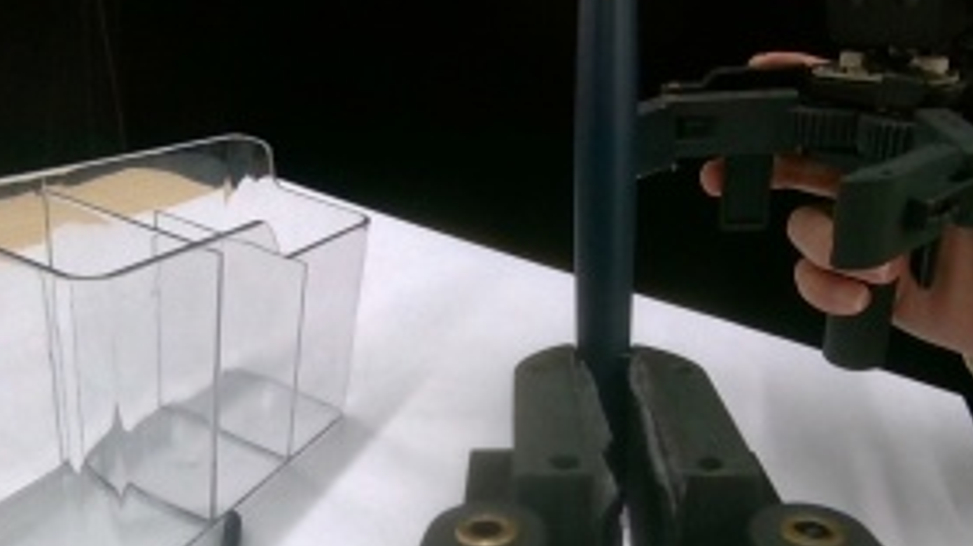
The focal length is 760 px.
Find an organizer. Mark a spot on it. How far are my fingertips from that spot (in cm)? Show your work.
Where the fingertips would meet: pixel (593, 414), depth ≈ 11.4 cm
Organizer: pixel (127, 285), depth ≈ 17.0 cm
Ahead = object depth - fingertip depth = 17.0 - 11.4 = 5.6 cm
Right of the fingertips ≈ -10.0 cm
Down from the fingertips ≈ -2.5 cm
Total distance = √(ahead² + right² + down²) = √(5.6² + (-10.0)² + (-2.5)²) = 11.7 cm
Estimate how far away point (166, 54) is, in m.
1.136
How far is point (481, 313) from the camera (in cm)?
42.3
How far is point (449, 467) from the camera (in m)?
0.296
